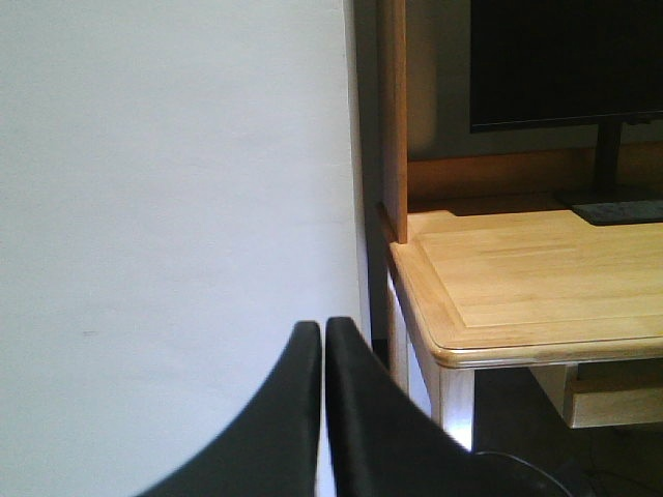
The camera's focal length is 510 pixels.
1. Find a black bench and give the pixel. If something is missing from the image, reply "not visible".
not visible
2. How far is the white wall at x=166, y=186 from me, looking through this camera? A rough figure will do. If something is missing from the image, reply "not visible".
78 centimetres.
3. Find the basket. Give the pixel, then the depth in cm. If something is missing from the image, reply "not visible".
not visible
